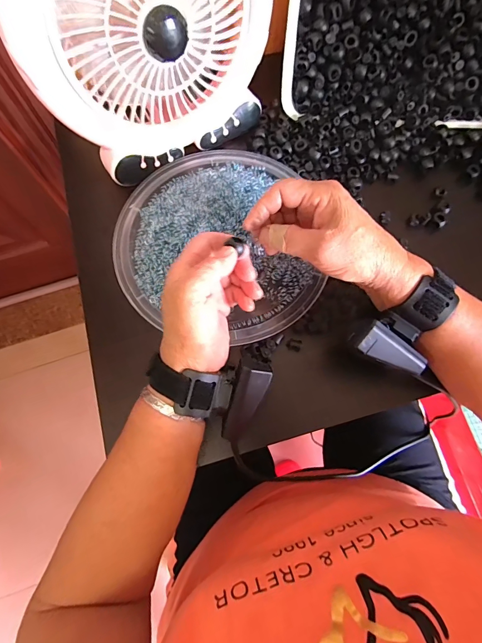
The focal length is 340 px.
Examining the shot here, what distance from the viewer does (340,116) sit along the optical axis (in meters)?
0.405

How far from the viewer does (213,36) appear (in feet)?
1.064

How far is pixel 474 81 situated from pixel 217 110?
299mm

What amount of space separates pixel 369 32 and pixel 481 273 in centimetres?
30.5

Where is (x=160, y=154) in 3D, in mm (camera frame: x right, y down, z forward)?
(-94, -194, 393)

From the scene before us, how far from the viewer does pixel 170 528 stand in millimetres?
279

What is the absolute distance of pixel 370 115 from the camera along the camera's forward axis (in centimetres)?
40.7

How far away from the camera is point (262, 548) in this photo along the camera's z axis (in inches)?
10.41

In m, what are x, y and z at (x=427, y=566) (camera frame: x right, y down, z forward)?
(0.117, 0.154, 0.211)

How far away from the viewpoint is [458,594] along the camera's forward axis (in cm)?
19.3

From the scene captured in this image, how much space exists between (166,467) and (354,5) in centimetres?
51.1

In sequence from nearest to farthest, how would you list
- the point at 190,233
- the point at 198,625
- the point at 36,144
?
the point at 198,625, the point at 190,233, the point at 36,144

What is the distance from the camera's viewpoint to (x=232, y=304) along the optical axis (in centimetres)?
31.8

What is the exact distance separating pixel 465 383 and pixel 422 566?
6.14 inches

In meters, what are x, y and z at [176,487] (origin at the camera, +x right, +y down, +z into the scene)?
(-0.052, 0.134, 0.273)

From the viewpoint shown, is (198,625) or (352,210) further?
(352,210)

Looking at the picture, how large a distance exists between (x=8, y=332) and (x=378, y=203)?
4.014 feet

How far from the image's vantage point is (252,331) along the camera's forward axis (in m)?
0.350

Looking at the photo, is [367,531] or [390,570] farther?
[367,531]

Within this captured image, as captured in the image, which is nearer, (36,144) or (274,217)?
(274,217)

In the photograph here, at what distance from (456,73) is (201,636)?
1.932 feet

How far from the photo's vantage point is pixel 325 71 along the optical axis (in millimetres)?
392

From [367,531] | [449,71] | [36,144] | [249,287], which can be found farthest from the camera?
[36,144]
